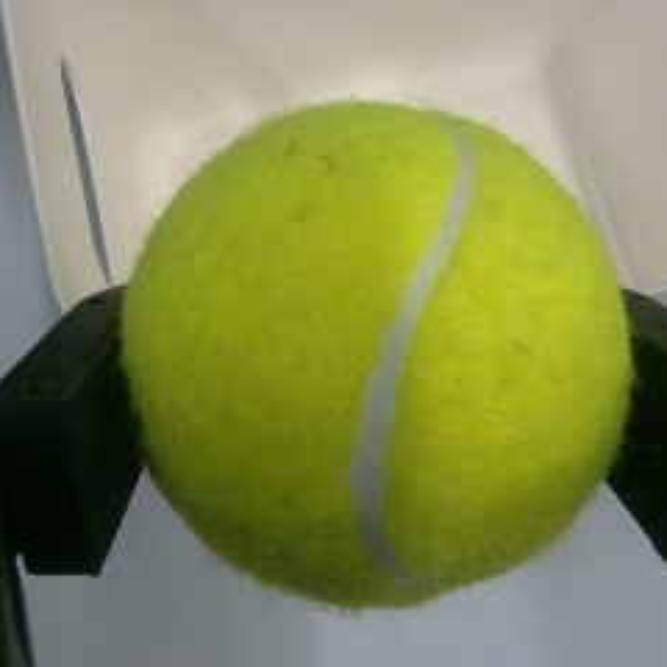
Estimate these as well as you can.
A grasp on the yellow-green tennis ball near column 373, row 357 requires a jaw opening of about 2.4 inches.
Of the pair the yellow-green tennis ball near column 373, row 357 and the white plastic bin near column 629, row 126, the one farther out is the white plastic bin.
